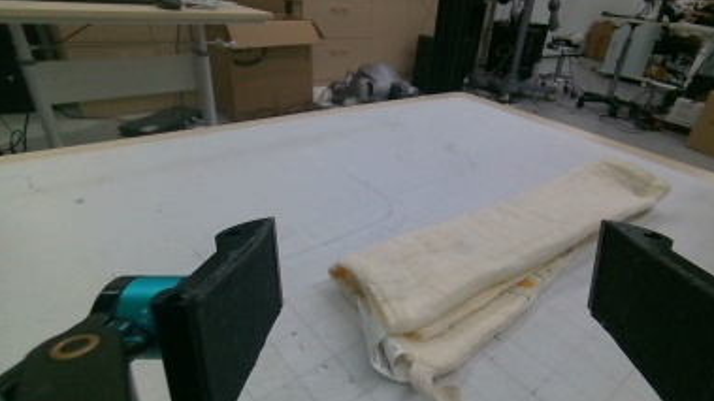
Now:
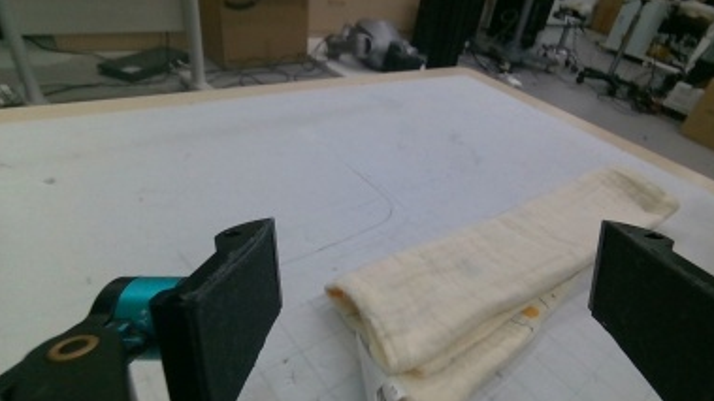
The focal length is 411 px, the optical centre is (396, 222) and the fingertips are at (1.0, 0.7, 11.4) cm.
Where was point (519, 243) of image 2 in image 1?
[511, 225]
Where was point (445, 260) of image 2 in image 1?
[441, 241]
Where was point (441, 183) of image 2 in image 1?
[438, 185]
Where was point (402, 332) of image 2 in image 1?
[401, 299]
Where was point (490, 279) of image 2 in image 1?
[484, 254]
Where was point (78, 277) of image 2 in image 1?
[105, 274]
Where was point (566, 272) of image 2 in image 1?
[557, 245]
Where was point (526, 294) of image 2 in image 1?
[519, 265]
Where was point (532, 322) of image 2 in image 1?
[528, 292]
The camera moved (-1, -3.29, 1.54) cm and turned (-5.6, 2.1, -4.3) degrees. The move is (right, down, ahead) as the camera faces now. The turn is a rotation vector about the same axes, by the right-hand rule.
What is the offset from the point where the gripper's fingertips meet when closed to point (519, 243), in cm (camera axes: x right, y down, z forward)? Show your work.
In image 1: (511, 225)
Lens distortion: small
Corrected for the turn = (511, 225) rotated by (5.6, -2.1, 4.3) degrees = (496, 193)
Shift in y = 193 - 243 = -50 px
Pixels from centre = 193 - 222 = -29 px
Depth = (focal length · move down - pixels from centre · move ahead) / shift = (411 · (-3.29) - (-29) · 1.54) / (-50) = (-1352.19 - (-44.66)) / (-50) = -1307.53 / (-50) = 26.2 cm
Right of the camera = (x - centre x) · depth / focal length = (519 - 396) · 26.2 / 411 = 7.8 cm
Down from the camera = (y - centre y) · depth / focal length = (243 - 222) · 26.2 / 411 = 1.3 cm
Offset = (right, down, depth) - fingertips = (7.8, 1.3, 26.2) - (1.0, 0.7, 11.4) = (6.8, 0.6, 14.8) cm
Between the fingers? no
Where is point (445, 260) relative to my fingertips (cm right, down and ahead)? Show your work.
In image 1: (441, 241)
Lens distortion: small
Corrected for the turn = (441, 241) rotated by (5.6, -2.1, 4.3) degrees = (426, 204)
Shift in y = 204 - 260 = -56 px
Pixels from centre = 204 - 222 = -18 px
Depth = (focal length · move down - pixels from centre · move ahead) / shift = (411 · (-3.29) - (-18) · 1.54) / (-56) = (-1352.19 - (-27.72)) / (-56) = -1324.47 / (-56) = 23.7 cm
Right of the camera = (x - centre x) · depth / focal length = (445 - 396) · 23.7 / 411 = 2.8 cm
Down from the camera = (y - centre y) · depth / focal length = (260 - 222) · 23.7 / 411 = 2.2 cm
Offset = (right, down, depth) - fingertips = (2.8, 2.2, 23.7) - (1.0, 0.7, 11.4) = (1.8, 1.5, 12.3) cm
Between the fingers? no
